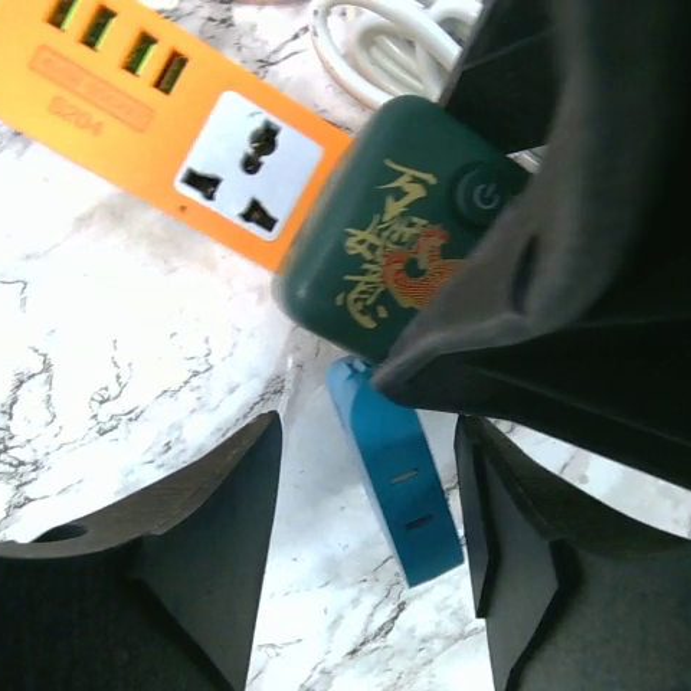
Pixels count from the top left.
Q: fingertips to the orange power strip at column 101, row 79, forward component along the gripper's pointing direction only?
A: 3in.
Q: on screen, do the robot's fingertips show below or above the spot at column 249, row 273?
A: In the camera image, the robot's fingertips are below the spot at column 249, row 273.
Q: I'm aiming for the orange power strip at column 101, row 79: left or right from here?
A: Hmm, left.
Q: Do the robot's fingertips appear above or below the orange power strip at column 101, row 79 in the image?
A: The robot's fingertips appear below the orange power strip at column 101, row 79 in the image.
